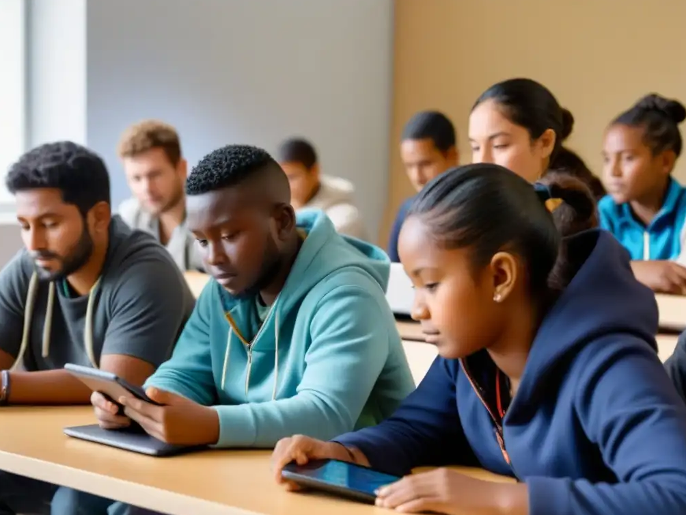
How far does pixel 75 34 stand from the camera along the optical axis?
407 cm

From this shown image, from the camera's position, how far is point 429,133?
4.11m

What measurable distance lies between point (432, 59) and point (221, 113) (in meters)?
1.65

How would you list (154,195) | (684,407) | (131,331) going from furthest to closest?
(154,195), (131,331), (684,407)

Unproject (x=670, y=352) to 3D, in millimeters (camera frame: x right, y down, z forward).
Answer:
(649, 188, 1932)

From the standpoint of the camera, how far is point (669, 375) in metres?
1.32

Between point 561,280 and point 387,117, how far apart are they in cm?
473

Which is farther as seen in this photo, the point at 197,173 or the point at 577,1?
the point at 577,1

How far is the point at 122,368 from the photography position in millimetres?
1922

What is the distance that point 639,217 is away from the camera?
11.5ft

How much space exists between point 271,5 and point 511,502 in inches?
169

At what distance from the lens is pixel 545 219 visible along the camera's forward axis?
1274 mm

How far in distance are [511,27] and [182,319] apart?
4018 mm

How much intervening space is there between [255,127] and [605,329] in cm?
396

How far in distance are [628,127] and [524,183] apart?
2.36 metres

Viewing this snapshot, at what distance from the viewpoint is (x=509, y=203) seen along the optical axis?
4.07 feet

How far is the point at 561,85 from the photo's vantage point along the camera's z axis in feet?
17.8

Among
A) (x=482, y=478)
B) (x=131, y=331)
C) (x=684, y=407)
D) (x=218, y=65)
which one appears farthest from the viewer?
(x=218, y=65)

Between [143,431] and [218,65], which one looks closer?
[143,431]

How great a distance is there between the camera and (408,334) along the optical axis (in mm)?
2346

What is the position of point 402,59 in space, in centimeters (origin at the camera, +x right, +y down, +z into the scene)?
(36, -121, 596)

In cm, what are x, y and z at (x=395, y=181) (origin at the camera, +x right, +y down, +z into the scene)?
(32, -47, 599)

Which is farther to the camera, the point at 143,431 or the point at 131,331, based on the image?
the point at 131,331
